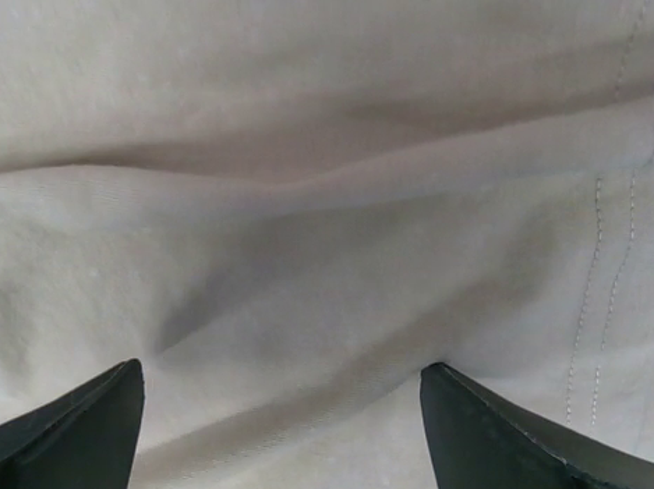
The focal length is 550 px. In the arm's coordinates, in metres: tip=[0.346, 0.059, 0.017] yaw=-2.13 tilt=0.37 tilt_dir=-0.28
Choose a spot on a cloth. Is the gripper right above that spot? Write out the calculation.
Cloth: pixel (292, 188)
Going straight down, the gripper lands at: (285, 353)
Error right in the image ~ 0.002 m
Error up in the image ~ 0.050 m
Image right, in the arm's axes = (cos(yaw), sin(yaw)) = (cos(-2.13), sin(-2.13)) = (-0.531, -0.848)
Image up, in the arm's axes = (-sin(yaw), cos(yaw)) = (0.848, -0.531)
Move = error right * image right + error up * image up = 0.002 * (-0.531, -0.848) + 0.050 * (0.848, -0.531) = (0.041, -0.028) m
Target = tip + move = (0.346, 0.059) + (0.041, -0.028) = (0.387, 0.031) m
Distance to move = sqrt(0.041**2 + (-0.028)**2) = 0.050 m
Lined up (within 0.02 m)? 0.050 >= 0.02, so no
